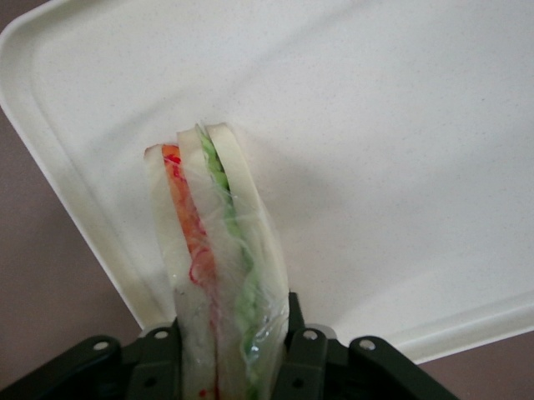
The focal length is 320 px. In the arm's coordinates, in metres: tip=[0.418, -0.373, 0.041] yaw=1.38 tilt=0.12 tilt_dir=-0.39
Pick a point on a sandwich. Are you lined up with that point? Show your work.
Sandwich: pixel (219, 246)
Spot straight below the gripper: (250, 271)
Error right in the image: about -0.007 m
Error up in the image: about 0.046 m
Image right, in the arm's axes = (cos(yaw), sin(yaw)) = (cos(1.38), sin(1.38)) = (0.190, 0.982)
Image up, in the arm's axes = (-sin(yaw), cos(yaw)) = (-0.982, 0.190)
Move = error right * image right + error up * image up = -0.007 * (0.190, 0.982) + 0.046 * (-0.982, 0.190) = (-0.047, 0.002) m
New position = tip + move = (0.418, -0.373) + (-0.047, 0.002) = (0.371, -0.371) m
Length of the move = sqrt((-0.047)^2 + 0.002^2) = 0.047 m
Lined up (within 0.02 m)? 0.047 >= 0.02, so no
